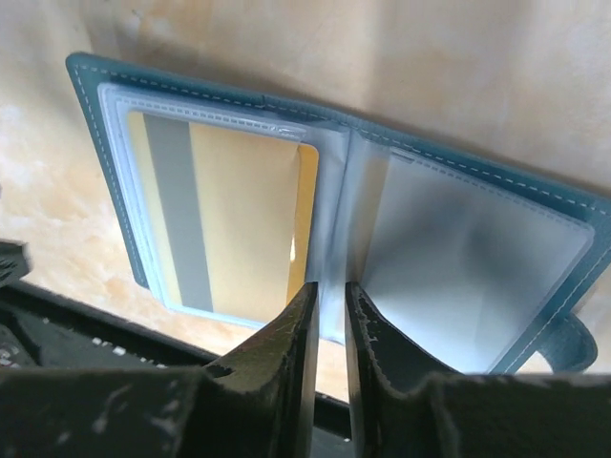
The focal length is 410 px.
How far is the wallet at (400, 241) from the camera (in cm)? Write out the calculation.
Actual size ≈ 15.8 cm
Edge pixels: (105, 176), (592, 283)
Size in pixels = sqrt((592 - 105)^2 + (283 - 176)^2) = 499 px
Distance from the camera = focal length * actual size / size in pixels = 410 * 15.8 / 499 = 13.0 cm
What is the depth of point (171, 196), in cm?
13.2
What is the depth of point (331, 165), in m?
0.12
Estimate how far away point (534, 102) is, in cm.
9.5
